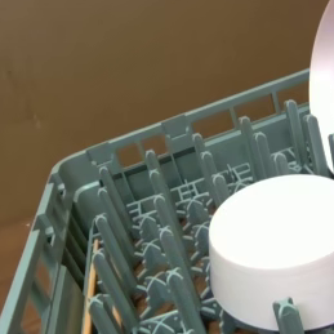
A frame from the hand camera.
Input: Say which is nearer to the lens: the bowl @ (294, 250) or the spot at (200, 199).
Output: bowl @ (294, 250)
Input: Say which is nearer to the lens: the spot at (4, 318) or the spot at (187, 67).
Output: spot at (4, 318)
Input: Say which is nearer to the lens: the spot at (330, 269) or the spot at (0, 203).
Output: spot at (330, 269)
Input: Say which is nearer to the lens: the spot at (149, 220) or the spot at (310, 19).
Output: spot at (149, 220)
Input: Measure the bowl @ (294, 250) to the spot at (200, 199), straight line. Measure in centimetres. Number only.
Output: 23.9
